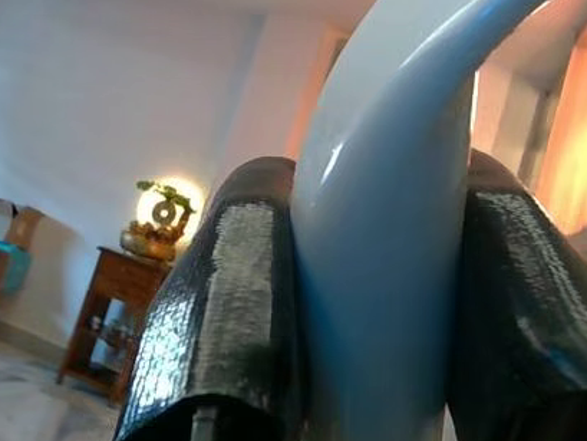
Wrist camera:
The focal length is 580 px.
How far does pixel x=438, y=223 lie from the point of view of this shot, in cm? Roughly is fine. It's about 7 cm away.
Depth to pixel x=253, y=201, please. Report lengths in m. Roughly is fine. Maybe 0.07 m.
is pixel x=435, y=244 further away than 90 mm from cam No
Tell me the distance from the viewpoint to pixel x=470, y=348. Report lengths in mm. The depth is 68 mm.
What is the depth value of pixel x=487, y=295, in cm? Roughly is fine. I'd say 7 cm.
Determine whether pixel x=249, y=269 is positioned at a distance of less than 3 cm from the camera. No
